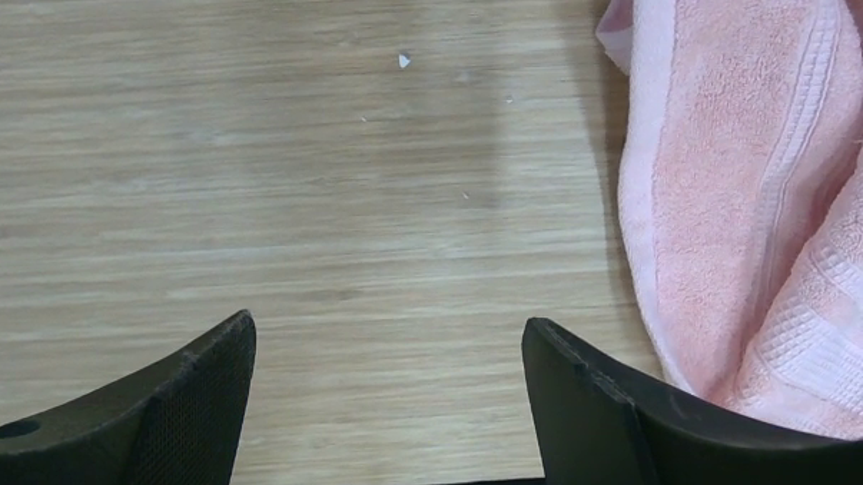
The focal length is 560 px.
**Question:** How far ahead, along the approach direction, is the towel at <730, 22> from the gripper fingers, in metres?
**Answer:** approx. 0.128 m

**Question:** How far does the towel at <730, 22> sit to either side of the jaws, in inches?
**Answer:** right: 5.2 in

